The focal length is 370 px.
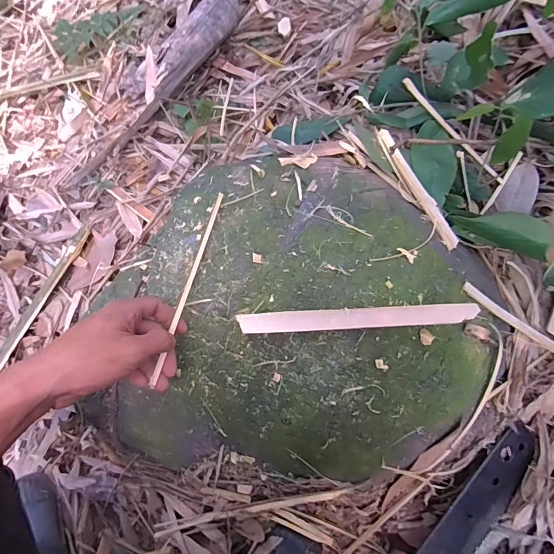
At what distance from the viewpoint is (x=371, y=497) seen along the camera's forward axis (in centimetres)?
46.8

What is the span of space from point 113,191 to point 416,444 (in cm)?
76.5

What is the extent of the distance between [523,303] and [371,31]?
0.66 metres

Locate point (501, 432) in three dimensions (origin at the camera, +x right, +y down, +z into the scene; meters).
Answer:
(0.272, 0.189, 0.453)

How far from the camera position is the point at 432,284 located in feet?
1.32

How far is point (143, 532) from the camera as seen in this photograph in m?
0.52

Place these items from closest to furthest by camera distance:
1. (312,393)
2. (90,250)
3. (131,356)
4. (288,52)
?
(131,356) < (312,393) < (90,250) < (288,52)

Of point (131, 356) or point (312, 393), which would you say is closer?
point (131, 356)

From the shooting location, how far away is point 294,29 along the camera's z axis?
40.98 inches

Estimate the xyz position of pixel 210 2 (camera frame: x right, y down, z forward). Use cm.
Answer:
(-16.6, -68.9, 94.1)

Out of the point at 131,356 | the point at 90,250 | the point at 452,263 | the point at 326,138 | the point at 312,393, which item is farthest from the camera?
the point at 90,250

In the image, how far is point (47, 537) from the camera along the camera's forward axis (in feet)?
1.75

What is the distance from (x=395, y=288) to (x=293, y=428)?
18.3 centimetres

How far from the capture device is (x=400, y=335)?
1.258 feet

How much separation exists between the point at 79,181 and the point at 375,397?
0.80 m

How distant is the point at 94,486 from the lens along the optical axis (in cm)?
53.6

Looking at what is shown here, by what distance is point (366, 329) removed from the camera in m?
0.38

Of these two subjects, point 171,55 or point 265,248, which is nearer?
point 265,248

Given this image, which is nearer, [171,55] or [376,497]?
[376,497]

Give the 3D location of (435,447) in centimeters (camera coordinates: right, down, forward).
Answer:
(18.4, 19.8, 43.5)

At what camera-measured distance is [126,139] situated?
0.87m

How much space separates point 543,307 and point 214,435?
1.541 feet

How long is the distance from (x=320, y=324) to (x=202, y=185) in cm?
23.8
